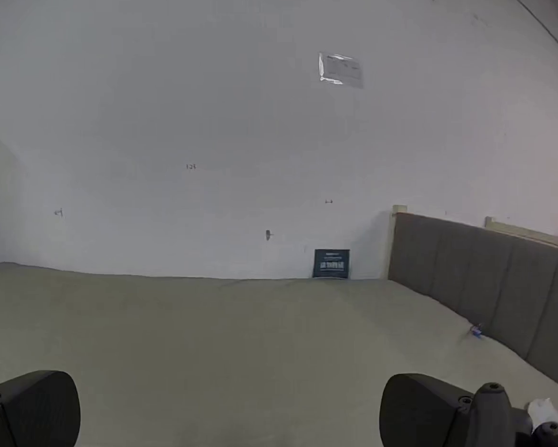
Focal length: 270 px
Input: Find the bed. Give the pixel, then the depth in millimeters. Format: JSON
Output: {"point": [222, 346], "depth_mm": 584}
